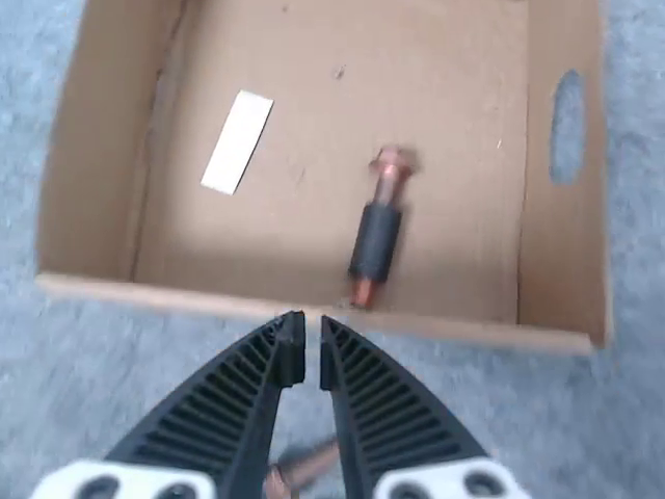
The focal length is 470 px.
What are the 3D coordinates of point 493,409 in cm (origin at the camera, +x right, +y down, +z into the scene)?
(6.8, 7.1, 21.1)

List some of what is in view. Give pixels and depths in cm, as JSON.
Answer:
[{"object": "white rectangular label", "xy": [238, 156], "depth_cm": 23.1}]

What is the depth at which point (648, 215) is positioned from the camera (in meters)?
0.226

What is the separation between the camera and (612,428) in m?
0.209

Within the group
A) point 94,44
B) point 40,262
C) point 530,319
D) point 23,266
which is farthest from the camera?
point 23,266

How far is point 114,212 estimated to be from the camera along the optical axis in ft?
0.664

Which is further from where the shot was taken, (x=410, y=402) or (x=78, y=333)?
(x=78, y=333)

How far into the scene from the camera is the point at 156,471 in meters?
0.076

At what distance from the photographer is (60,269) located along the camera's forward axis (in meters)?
0.171

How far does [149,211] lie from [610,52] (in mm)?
247

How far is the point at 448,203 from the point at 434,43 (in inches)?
3.36

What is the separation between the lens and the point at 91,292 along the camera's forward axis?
157 millimetres

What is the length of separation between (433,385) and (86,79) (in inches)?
7.54

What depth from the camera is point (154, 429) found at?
8.5 centimetres

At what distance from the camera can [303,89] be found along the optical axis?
23.8cm

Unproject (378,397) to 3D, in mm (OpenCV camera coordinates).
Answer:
(8, 31, 98)

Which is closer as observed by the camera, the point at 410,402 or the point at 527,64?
the point at 410,402

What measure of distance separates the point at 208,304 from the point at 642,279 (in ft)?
0.644
